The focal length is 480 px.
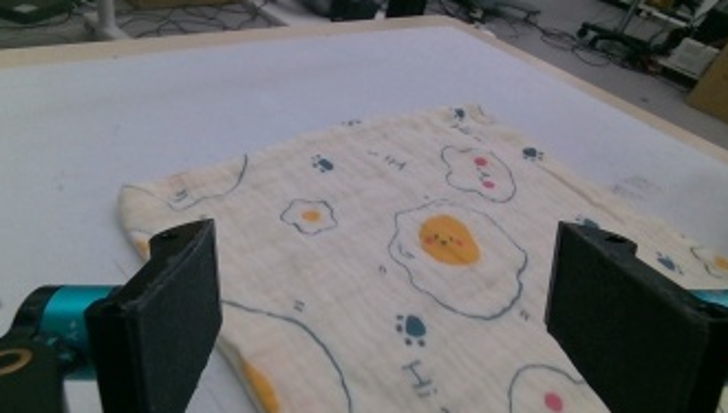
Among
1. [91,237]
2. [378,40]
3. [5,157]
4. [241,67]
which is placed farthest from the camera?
[378,40]

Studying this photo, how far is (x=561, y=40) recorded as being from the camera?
328.4 cm

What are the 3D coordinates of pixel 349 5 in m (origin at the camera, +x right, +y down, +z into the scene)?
(-0.074, -0.976, 2.372)

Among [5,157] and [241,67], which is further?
[241,67]

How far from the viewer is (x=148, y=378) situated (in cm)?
6.6

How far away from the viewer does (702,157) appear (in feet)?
1.438

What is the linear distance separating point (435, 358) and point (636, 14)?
4.499 m

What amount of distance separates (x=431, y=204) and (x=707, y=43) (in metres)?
3.624

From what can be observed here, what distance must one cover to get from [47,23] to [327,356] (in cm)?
215.3

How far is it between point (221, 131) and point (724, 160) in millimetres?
481

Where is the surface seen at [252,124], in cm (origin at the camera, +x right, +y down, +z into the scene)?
(-7.3, -5.3, 31.1)

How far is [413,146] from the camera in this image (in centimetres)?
33.4

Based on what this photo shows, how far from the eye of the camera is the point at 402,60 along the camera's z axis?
0.463 metres

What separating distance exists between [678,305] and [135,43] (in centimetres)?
41.4

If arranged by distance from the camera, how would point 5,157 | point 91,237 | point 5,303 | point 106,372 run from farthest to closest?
point 5,157 → point 91,237 → point 5,303 → point 106,372

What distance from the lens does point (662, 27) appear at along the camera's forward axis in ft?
11.738

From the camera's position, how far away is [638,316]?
0.249 ft

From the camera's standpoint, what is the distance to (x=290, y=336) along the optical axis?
189 mm

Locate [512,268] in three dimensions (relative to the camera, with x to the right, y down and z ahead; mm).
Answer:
(78, 33, 256)

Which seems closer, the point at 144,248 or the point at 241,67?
the point at 144,248

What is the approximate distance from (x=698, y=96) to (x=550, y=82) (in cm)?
290.1

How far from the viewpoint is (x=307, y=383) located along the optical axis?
0.573 ft

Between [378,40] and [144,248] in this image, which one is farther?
[378,40]
